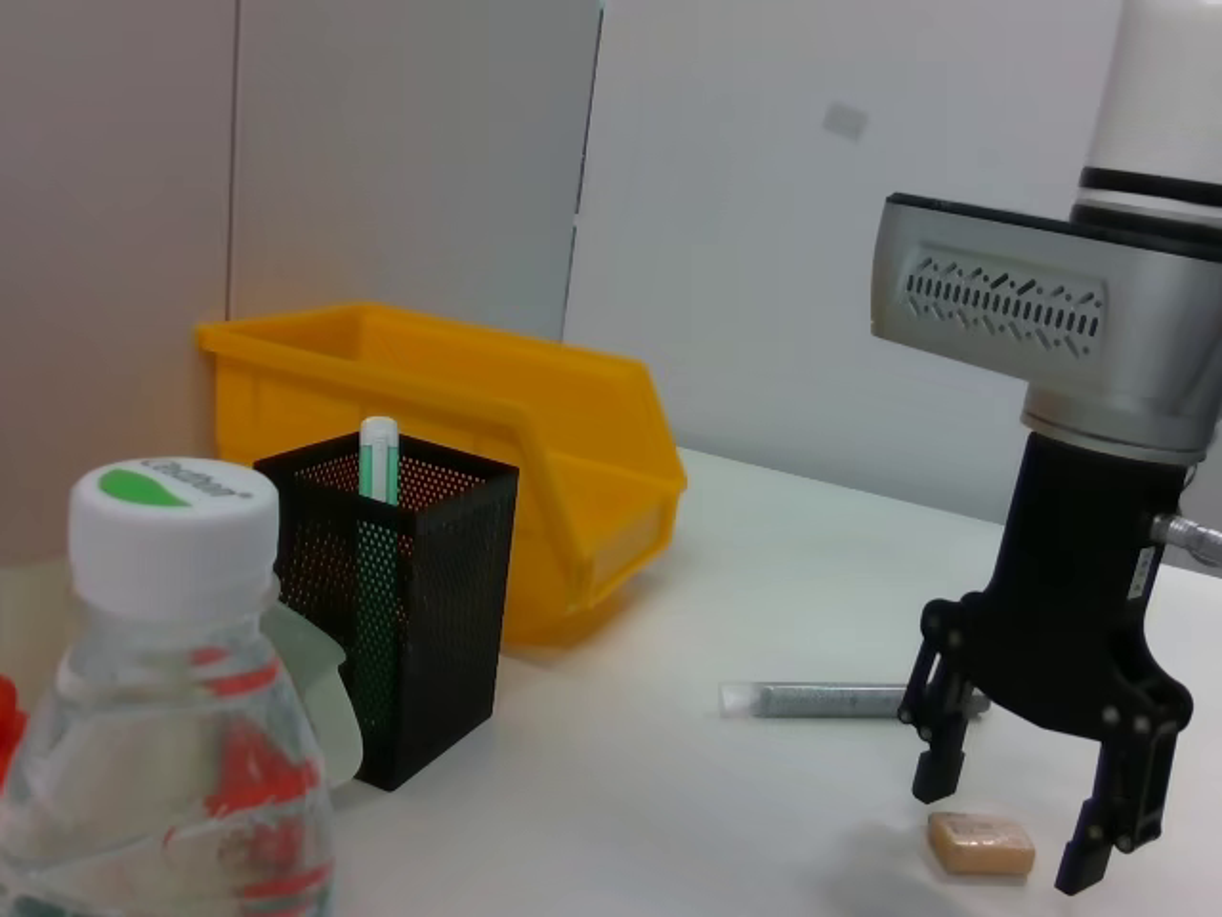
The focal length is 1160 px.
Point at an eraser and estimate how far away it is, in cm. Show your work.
Position in the image: (982, 849)
Edges: (979, 876), (982, 814)
Size in the image = sqrt((982 - 979)^2 + (876 - 814)^2) = 62 px
Real size: about 2.2 cm
Depth = focal length * real size / size in the image = 1160 * 2.2 / 62 = 41.2 cm
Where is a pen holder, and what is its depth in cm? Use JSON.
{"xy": [392, 602], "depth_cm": 40.2}
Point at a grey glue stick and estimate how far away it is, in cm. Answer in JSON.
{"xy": [841, 700], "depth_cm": 51.8}
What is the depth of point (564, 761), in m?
0.46
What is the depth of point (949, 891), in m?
0.41
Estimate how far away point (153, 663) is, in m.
0.19
